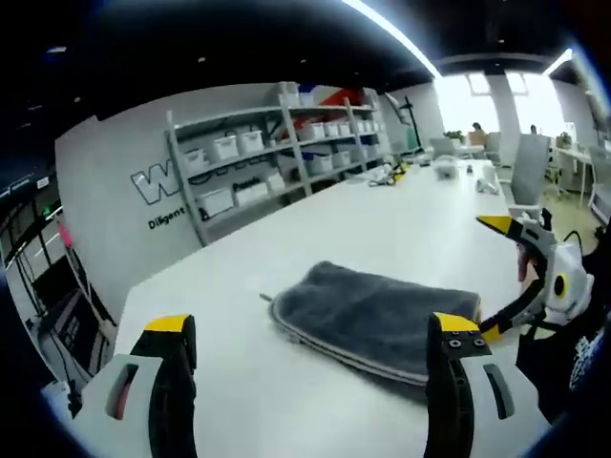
In this photo, of the folded towel at pixel (377,317) and the counter at pixel (334,229), the one closer to the camera is the folded towel.
The point at (364,281) appears at a camera distance of 352 millimeters.
Judging by eye, the point at (399,188) is 1002 millimeters from the camera.
The distance between the lens and the point at (243,329) is 355 millimeters.
Judging by eye, the point at (447,298) is 247 millimeters from the camera.
For the point at (415,368) versus the point at (206,198), the deeper object is the point at (206,198).
Between the counter at pixel (334,229) and the folded towel at pixel (377,317), the distance is 471 millimeters.
